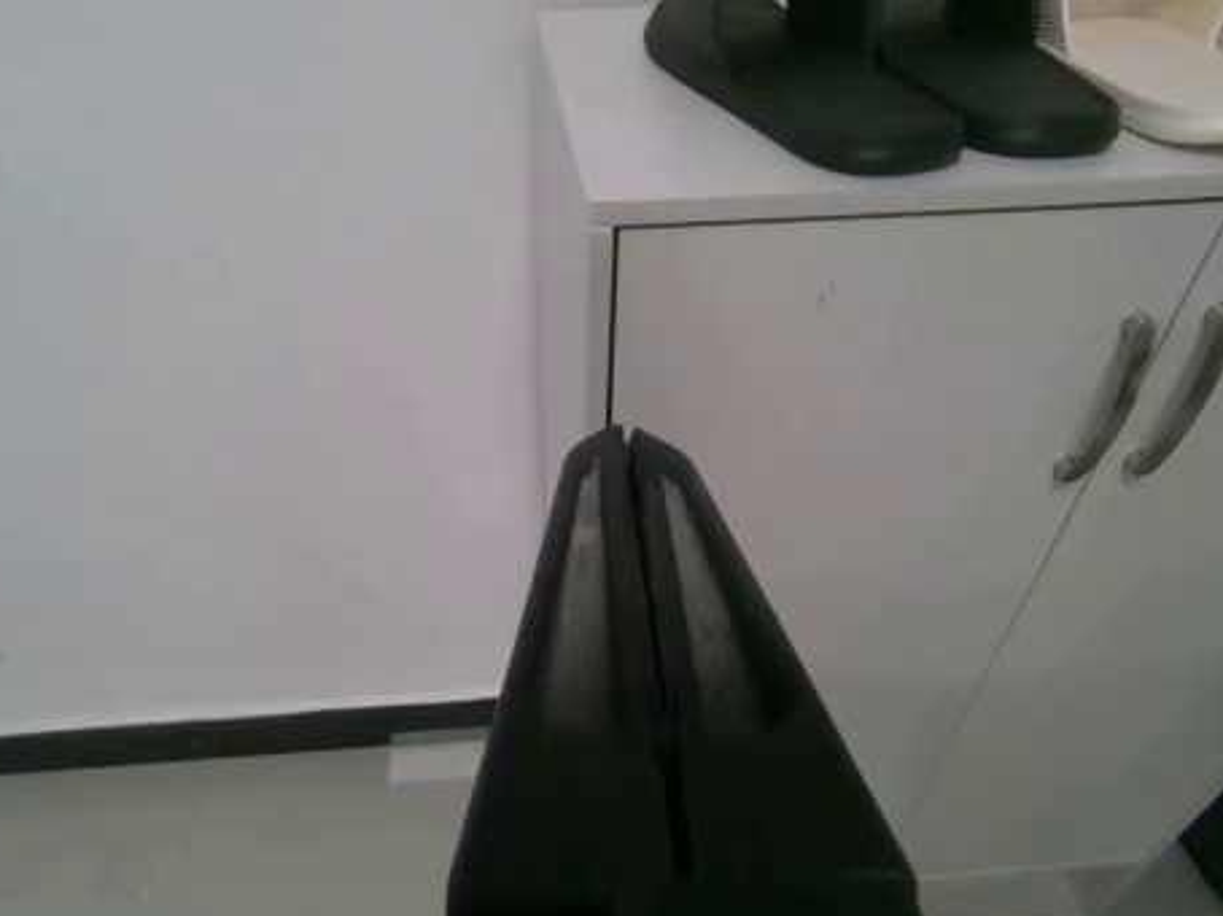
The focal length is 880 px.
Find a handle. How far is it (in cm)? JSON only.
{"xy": [1135, 346], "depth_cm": 40.5}
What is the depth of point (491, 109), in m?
0.600
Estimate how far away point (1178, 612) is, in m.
0.569
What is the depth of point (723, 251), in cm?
35.1
